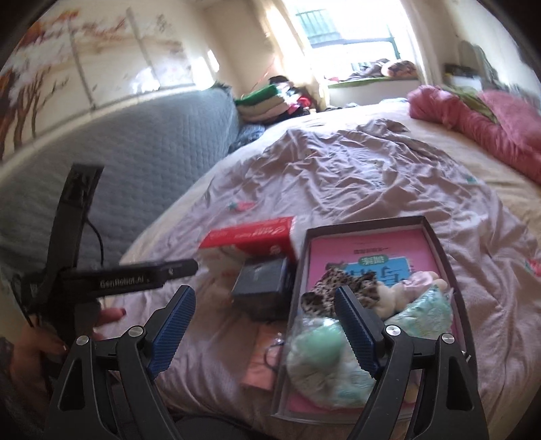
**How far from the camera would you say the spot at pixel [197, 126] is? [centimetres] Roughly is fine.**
117 centimetres

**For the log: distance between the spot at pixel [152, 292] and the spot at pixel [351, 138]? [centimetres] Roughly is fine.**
86 centimetres

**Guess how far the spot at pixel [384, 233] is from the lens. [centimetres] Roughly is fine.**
33 centimetres

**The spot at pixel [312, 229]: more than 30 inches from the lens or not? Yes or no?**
No

